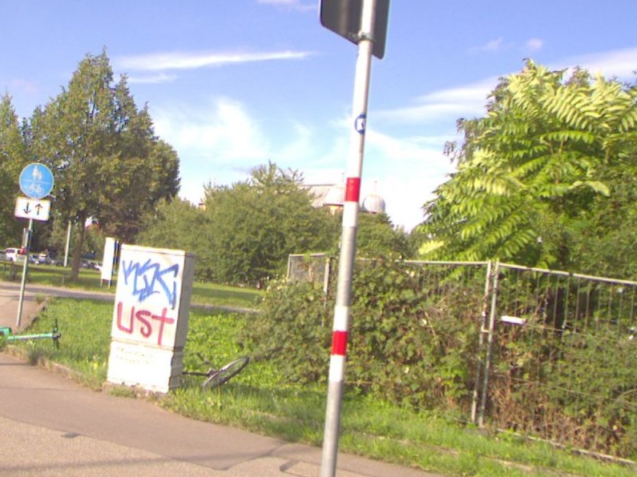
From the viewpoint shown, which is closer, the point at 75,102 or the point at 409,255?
the point at 409,255

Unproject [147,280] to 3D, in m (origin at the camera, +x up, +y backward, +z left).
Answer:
(-0.42, -8.14, 1.78)

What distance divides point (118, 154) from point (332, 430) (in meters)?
22.7

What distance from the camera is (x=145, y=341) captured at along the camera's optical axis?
8.10m

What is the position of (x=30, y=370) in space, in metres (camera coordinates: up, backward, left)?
(-1.48, -8.77, 3.35)

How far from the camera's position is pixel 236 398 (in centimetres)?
811

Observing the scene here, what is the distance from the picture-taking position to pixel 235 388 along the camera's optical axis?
371 inches

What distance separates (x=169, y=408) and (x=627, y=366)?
4.78 meters

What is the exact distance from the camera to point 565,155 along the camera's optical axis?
10.3 m

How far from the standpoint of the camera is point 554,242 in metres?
10.0

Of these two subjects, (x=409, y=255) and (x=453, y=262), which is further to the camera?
(x=453, y=262)

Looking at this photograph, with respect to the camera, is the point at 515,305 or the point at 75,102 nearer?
the point at 515,305

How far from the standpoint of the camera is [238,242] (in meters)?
60.9

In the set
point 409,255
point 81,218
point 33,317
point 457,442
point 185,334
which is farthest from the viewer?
point 81,218

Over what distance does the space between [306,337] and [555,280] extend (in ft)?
12.8

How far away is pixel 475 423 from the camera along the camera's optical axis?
9.19 m

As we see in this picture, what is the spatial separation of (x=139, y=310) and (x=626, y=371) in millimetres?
5079

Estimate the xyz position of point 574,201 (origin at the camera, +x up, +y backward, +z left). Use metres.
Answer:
(0.45, -11.37, -3.27)

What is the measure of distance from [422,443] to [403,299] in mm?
3336

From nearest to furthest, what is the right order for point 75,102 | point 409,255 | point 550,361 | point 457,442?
1. point 457,442
2. point 550,361
3. point 409,255
4. point 75,102

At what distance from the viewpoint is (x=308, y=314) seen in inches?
465

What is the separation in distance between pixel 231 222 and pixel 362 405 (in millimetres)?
51146

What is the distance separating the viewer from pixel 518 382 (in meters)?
9.57
